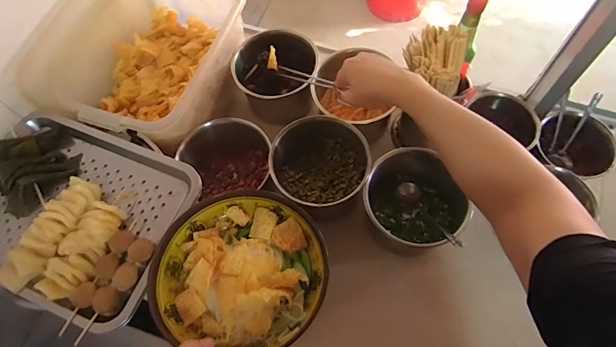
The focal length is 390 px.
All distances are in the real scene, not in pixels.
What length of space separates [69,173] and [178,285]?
0.294 metres

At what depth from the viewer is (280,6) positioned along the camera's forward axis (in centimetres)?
224.0

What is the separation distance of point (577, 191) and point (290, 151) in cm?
51.4

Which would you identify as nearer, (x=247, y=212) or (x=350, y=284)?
(x=247, y=212)

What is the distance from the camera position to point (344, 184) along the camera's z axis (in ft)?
2.386

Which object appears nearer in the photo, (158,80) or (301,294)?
(301,294)

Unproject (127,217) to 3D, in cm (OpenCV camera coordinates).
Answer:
(-27.5, 6.7, 58.9)

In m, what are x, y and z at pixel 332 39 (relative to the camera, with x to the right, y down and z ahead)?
(0.128, -0.706, 2.050)

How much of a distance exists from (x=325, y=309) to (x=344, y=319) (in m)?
0.039

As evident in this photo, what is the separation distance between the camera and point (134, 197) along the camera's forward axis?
0.605m

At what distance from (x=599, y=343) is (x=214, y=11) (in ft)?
2.735

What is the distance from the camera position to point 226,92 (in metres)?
0.848

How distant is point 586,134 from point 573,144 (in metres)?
0.030

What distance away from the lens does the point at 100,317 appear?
0.518 meters

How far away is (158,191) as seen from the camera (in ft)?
1.989

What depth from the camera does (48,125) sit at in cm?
65.5

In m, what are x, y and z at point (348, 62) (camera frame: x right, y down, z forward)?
(0.057, -0.157, 0.550)

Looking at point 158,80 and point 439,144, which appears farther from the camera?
point 158,80

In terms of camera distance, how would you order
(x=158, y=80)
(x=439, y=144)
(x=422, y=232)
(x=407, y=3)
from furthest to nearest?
(x=407, y=3) → (x=158, y=80) → (x=422, y=232) → (x=439, y=144)

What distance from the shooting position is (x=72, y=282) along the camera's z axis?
52.7 cm

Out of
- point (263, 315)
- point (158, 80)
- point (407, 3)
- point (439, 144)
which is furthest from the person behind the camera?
point (407, 3)

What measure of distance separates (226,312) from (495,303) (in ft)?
1.549

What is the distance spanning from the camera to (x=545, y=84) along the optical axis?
0.756m
